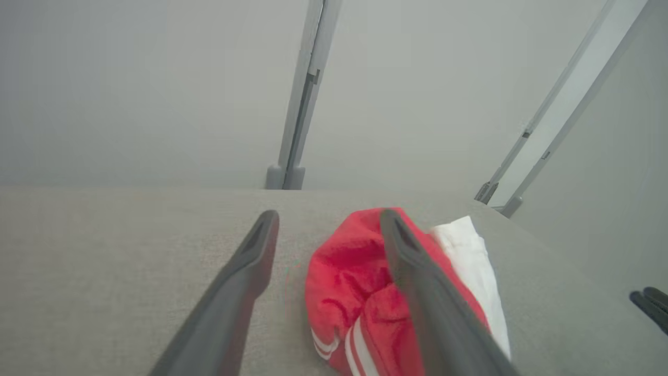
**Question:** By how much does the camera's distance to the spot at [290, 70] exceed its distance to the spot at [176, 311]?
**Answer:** roughly 403 millimeters

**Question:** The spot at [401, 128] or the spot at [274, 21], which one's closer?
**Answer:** the spot at [274, 21]

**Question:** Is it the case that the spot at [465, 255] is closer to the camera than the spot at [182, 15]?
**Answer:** yep

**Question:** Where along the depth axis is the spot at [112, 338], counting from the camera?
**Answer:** roughly 157 millimeters

